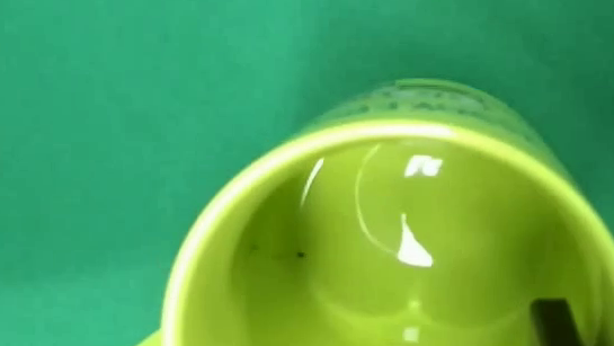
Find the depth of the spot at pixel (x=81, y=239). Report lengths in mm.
roughly 253 millimeters

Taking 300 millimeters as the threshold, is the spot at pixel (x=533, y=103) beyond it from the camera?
no

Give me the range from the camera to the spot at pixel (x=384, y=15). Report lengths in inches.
roughly 8.9 inches

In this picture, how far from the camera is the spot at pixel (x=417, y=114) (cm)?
roughly 14.5 centimeters

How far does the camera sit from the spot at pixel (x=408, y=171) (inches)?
roughly 8.9 inches

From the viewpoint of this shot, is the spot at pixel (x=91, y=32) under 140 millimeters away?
no

